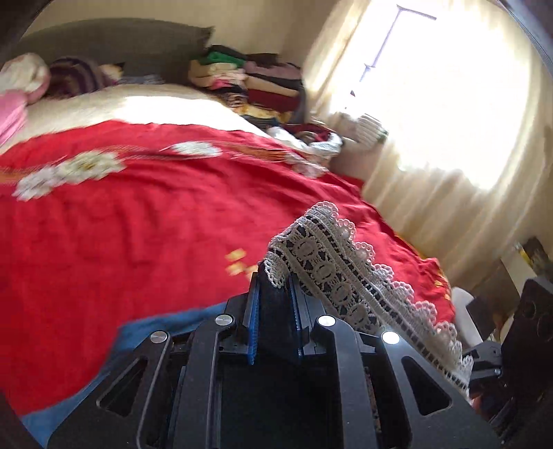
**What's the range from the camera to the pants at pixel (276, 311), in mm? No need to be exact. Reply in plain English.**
From the lens, the pants at pixel (276, 311) is about 105 millimeters away.

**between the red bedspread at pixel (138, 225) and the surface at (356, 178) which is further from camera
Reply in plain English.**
When the red bedspread at pixel (138, 225) and the surface at (356, 178) are compared by camera distance, the farther is the surface at (356, 178).

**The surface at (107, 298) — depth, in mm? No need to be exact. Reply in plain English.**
From the viewpoint of this photo, the surface at (107, 298) is 126 millimeters away.

